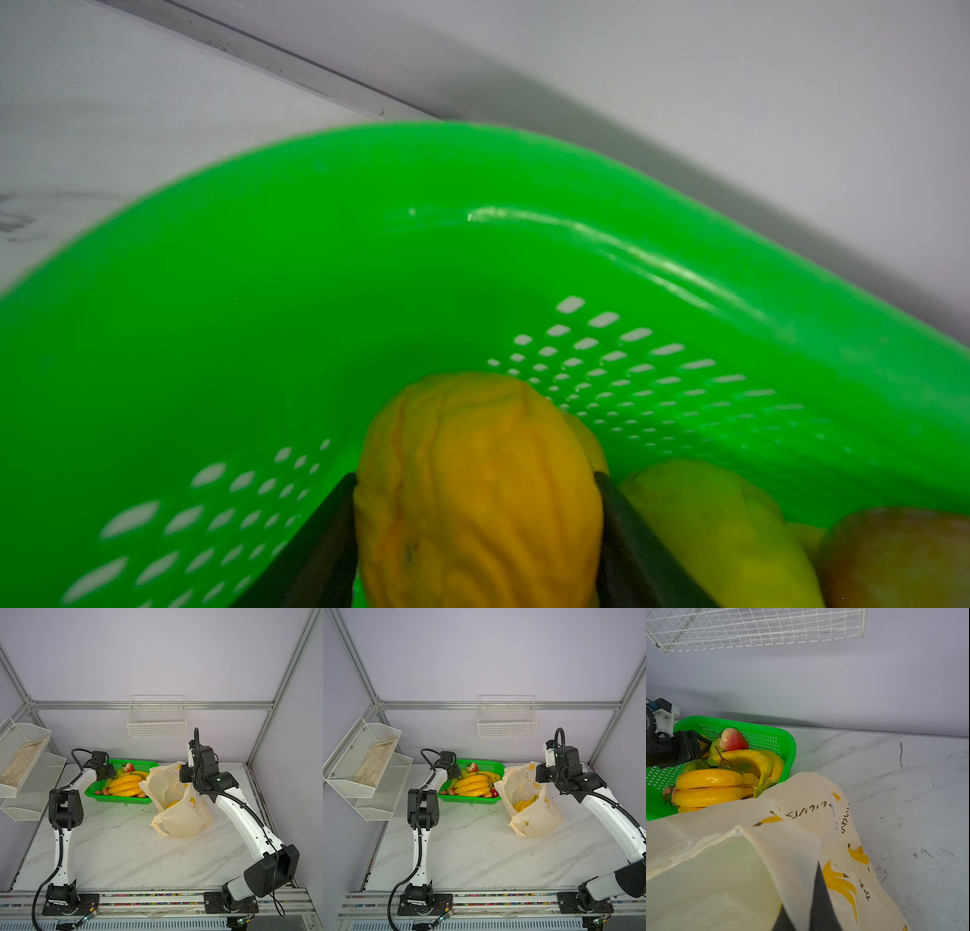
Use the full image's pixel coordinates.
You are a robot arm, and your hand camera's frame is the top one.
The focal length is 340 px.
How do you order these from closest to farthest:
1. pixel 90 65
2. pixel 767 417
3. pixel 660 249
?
pixel 660 249
pixel 767 417
pixel 90 65

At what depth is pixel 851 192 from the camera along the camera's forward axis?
0.142 metres

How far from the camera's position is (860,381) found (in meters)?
0.065

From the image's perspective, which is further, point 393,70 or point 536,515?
point 393,70

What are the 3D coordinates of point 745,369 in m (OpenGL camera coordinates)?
(0.057, -0.014, -0.072)

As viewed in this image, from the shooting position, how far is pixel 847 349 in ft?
0.213

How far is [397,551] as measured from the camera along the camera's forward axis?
6.8cm

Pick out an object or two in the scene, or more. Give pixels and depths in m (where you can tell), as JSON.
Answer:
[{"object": "green basket", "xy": [368, 236]}, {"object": "green pear", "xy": [708, 526]}, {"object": "orange pear", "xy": [477, 505], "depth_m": 0.065}]

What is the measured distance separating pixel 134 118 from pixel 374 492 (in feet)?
0.557

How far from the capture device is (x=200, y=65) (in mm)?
147

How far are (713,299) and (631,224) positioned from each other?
2.1 cm

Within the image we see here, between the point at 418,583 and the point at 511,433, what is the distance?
0.031 m

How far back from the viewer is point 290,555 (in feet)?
0.214

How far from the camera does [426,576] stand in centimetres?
6.5

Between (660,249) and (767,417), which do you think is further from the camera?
(767,417)

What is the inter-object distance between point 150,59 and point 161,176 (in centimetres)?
5.1

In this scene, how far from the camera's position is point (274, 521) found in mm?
84

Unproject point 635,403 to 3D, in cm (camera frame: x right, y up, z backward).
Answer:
(4.5, -2.7, -9.6)
